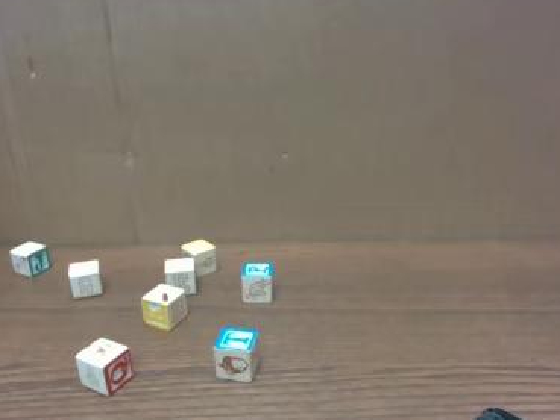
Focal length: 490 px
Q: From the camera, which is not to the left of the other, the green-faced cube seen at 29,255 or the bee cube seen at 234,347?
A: The bee cube
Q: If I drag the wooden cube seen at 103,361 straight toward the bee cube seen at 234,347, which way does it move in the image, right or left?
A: Right
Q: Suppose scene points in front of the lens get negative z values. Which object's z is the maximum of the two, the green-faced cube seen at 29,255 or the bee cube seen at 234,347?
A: The bee cube
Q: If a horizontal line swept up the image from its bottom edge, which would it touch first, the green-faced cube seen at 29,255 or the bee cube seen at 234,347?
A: The bee cube
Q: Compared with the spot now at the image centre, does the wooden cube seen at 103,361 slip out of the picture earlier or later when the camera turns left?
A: Later
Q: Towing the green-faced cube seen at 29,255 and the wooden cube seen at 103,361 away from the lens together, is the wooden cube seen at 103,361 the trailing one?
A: Yes
